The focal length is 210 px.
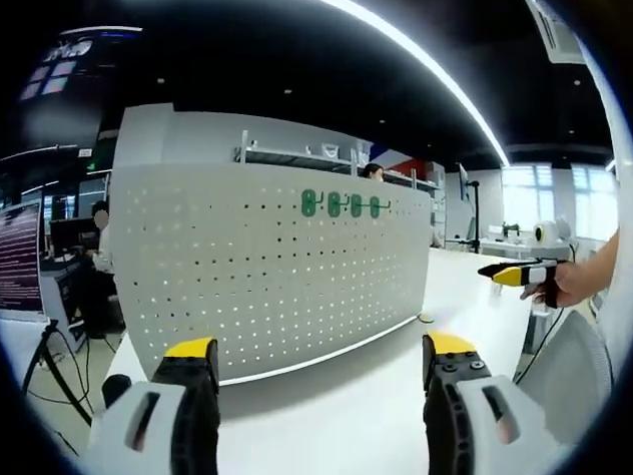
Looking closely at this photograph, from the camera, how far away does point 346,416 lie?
23.7cm

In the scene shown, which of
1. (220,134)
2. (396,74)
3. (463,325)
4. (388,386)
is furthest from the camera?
(220,134)

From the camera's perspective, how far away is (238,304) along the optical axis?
301 mm

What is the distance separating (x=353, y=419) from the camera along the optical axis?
22.9 centimetres

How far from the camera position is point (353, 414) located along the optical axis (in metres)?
0.240

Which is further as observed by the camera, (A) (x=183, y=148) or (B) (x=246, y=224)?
(A) (x=183, y=148)

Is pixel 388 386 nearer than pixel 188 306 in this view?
No

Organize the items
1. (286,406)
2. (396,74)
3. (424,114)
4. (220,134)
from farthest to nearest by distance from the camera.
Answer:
(424,114), (220,134), (396,74), (286,406)

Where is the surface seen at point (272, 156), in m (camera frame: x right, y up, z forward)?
(-0.525, 0.970, 2.390)

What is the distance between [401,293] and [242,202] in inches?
17.09

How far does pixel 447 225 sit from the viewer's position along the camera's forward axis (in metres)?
4.753

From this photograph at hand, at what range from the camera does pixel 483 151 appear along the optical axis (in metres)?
3.532

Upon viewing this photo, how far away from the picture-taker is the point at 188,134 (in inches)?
86.05

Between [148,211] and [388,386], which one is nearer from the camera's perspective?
[148,211]

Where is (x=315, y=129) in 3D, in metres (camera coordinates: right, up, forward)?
(-0.011, 1.728, 3.099)

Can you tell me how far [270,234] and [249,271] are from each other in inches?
2.51

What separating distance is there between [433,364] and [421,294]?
564 millimetres

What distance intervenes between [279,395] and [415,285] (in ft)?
1.463

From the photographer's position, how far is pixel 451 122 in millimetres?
2758

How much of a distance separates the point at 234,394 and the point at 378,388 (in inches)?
9.94

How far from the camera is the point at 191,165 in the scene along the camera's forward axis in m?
0.249

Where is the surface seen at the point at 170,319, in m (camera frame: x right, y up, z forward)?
(-0.219, -0.121, 0.245)

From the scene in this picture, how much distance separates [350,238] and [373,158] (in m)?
3.834
